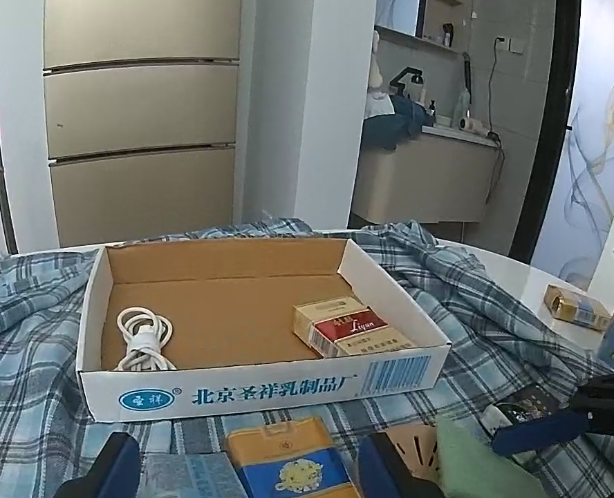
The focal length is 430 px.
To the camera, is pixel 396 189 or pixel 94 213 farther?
pixel 396 189

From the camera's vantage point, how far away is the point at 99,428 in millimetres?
210

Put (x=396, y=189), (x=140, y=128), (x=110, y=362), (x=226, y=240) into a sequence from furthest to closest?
1. (x=396, y=189)
2. (x=140, y=128)
3. (x=226, y=240)
4. (x=110, y=362)

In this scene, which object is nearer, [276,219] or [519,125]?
[276,219]

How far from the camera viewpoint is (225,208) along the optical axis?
126.2cm

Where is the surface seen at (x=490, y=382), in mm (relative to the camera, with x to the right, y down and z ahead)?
(151, 100, 308)

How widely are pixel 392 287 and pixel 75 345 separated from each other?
0.257 m

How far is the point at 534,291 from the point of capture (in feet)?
1.672

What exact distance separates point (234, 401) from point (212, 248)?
0.183 m

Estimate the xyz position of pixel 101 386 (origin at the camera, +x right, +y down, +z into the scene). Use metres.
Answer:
(-0.110, 0.072, 0.201)

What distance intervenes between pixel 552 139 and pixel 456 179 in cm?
60.1

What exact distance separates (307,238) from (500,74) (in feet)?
6.787

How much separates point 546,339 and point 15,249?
1.421 metres

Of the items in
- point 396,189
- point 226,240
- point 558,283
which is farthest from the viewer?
point 396,189

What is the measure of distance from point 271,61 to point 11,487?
1579 mm

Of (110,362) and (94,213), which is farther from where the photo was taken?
(94,213)

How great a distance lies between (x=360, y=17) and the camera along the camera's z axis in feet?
4.251

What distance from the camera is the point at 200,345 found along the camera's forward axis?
0.301m

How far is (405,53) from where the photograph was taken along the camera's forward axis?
6.288 ft

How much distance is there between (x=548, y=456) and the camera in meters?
0.238

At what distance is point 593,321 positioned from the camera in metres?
0.429

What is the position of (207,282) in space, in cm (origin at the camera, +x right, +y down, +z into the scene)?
(-9.4, 3.0, 39.1)

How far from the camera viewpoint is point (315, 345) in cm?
30.6
